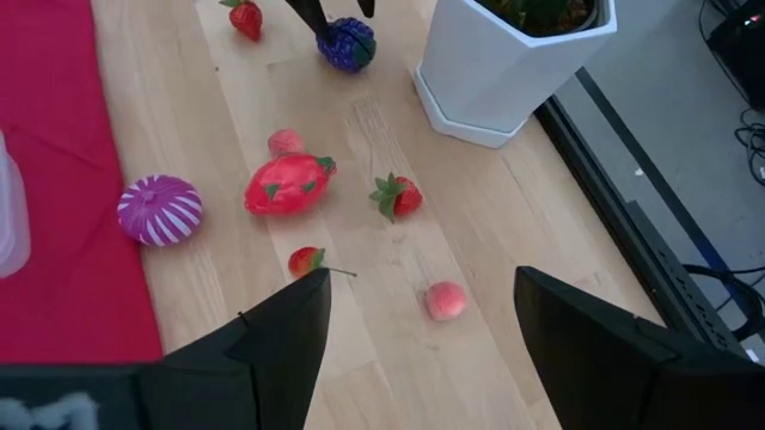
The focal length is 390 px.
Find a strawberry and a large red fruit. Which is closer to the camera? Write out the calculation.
Strawberry: pixel (398, 196), depth: about 32.4 cm
Large red fruit: pixel (287, 185), depth: about 29.4 cm
Compare the depths: 29.4 < 32.4
Closer to the camera: large red fruit
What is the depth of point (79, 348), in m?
0.261
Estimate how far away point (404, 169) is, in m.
0.366
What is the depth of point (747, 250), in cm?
144.6
